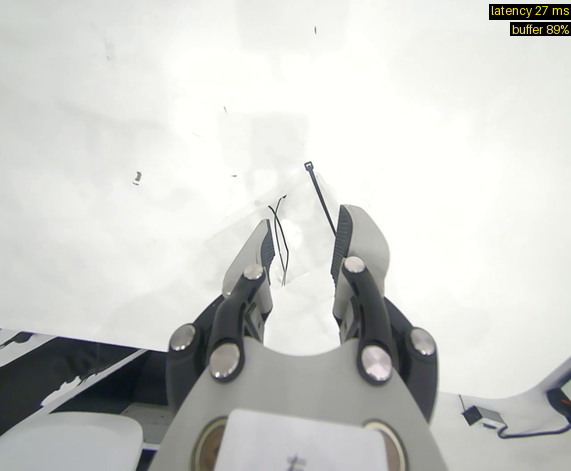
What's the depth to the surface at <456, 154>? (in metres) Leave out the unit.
0.159
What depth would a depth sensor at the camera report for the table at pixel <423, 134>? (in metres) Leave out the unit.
0.152
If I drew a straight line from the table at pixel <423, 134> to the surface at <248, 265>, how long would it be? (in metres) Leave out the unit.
0.159
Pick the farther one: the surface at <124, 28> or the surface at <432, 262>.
surface at <432, 262>
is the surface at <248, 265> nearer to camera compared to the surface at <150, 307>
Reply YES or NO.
YES
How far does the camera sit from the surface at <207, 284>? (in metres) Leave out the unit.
0.201
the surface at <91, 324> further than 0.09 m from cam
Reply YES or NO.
YES
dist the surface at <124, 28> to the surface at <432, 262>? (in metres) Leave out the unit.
0.300
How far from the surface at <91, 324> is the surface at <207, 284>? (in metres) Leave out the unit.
0.145
